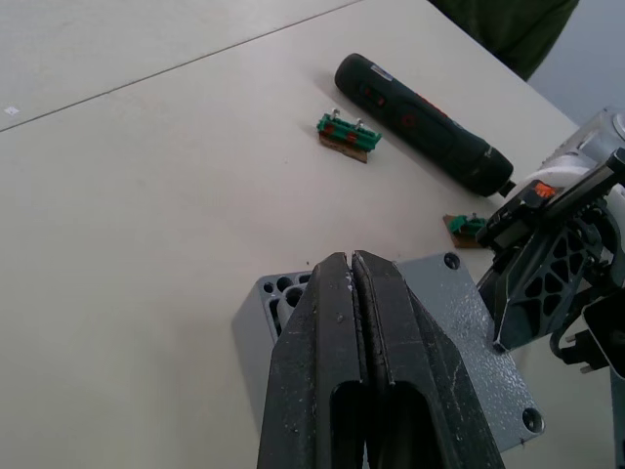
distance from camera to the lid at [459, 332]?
12.6 centimeters
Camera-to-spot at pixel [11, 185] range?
17.4 centimeters
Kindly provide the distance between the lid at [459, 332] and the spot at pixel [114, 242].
15.5 centimeters
